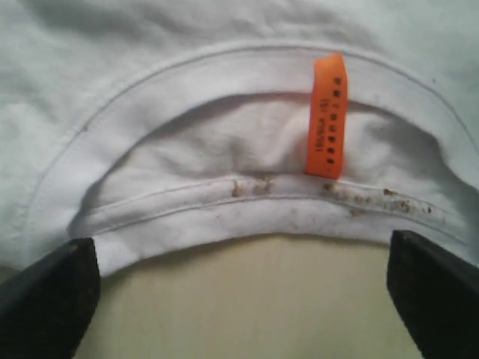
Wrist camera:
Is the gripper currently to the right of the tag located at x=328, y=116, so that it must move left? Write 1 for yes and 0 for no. 0
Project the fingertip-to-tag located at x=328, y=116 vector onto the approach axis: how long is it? 2.6 cm from the fingertips.
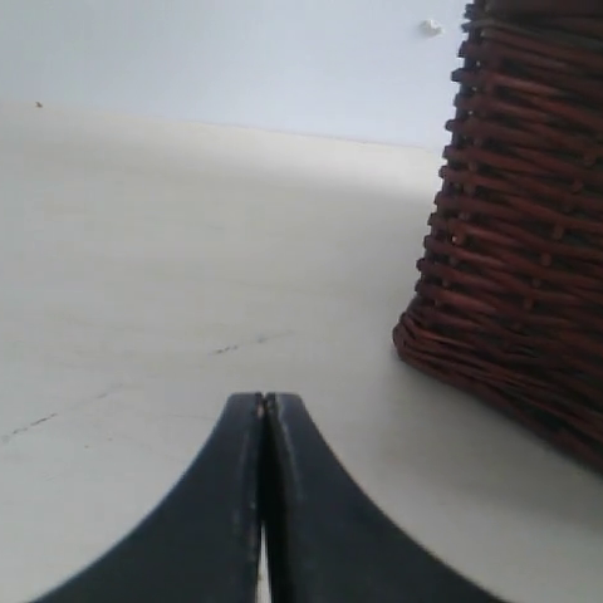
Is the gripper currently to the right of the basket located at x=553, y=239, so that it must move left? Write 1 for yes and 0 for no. 0
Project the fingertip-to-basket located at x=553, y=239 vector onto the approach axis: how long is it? 14.8 cm from the fingertips.
